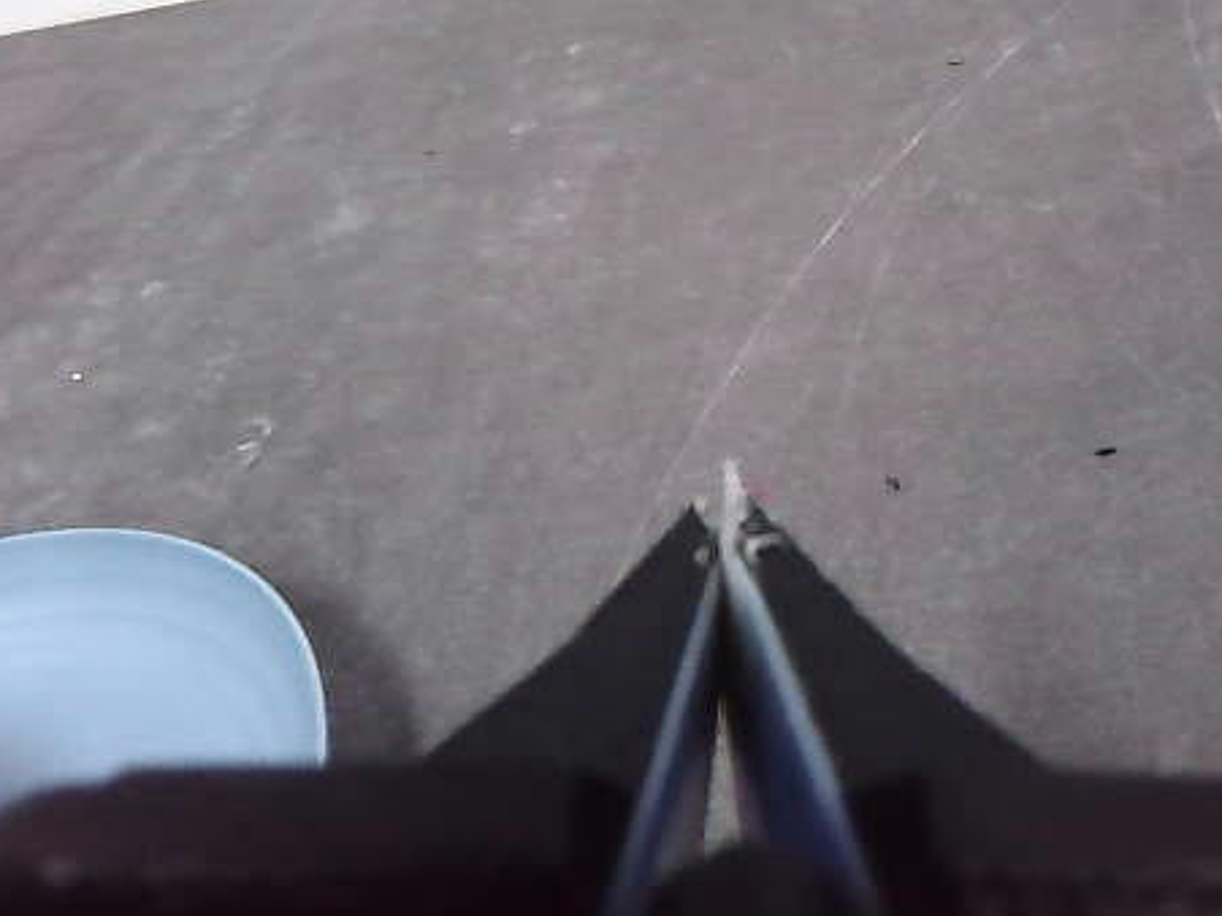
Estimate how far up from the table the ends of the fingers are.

Approx. 119 mm.

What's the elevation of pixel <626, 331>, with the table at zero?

Approx. 0 mm.

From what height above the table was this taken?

Approx. 213 mm.

